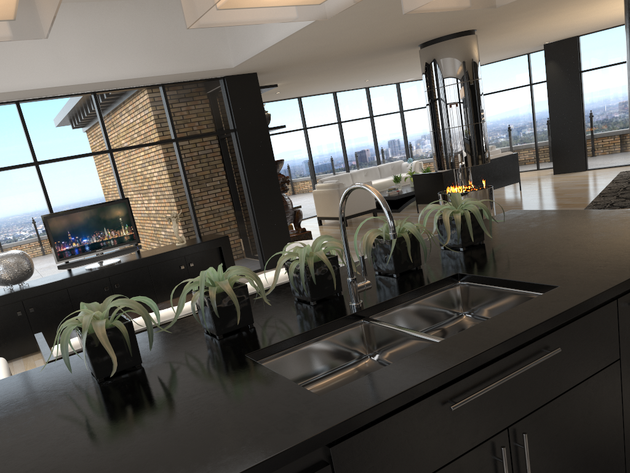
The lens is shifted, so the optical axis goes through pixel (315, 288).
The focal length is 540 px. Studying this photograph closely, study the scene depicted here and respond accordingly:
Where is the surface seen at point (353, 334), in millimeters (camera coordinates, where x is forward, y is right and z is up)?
(1803, 128, -151)

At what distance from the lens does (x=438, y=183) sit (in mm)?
9797

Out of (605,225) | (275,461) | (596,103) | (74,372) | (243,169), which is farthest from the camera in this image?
(596,103)

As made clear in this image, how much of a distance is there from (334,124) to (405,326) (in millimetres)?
11840

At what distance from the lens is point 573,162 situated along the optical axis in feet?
38.6

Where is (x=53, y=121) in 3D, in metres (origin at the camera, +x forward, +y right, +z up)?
(6.43, -3.10, 1.98)

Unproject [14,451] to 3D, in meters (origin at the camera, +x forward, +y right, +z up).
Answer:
(1.28, -0.71, -0.38)

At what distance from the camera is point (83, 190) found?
6.69 meters

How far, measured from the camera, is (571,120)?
11542 mm

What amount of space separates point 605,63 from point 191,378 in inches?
484

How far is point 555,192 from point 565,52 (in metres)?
3.55

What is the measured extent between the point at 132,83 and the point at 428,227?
4.90m

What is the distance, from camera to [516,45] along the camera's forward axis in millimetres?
10689

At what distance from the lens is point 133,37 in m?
6.17

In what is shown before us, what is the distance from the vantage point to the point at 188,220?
24.3ft

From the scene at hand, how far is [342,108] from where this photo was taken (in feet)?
42.9

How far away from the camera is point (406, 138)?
14.1 metres

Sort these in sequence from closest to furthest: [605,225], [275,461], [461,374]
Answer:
[275,461] < [461,374] < [605,225]

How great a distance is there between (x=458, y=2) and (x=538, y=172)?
11827 millimetres

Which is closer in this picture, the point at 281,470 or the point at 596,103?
the point at 281,470

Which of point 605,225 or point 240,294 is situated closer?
point 240,294

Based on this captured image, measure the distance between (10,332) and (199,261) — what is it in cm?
224
